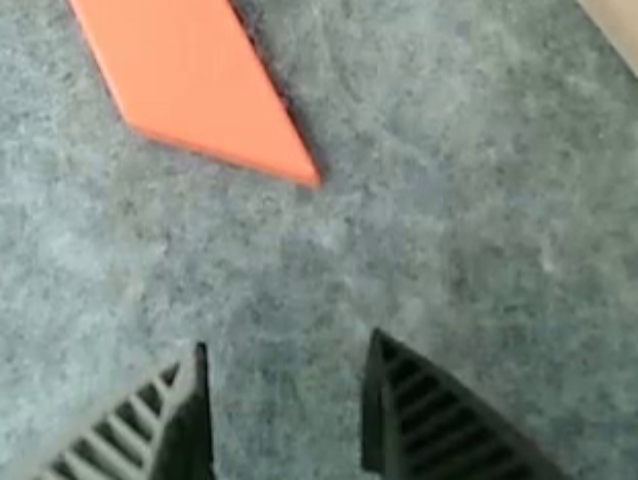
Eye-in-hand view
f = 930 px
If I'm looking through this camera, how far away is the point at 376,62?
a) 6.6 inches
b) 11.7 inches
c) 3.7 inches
a) 6.6 inches
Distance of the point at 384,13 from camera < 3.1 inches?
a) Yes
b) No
b) No
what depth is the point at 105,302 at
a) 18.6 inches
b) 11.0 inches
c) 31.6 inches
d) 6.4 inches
d) 6.4 inches
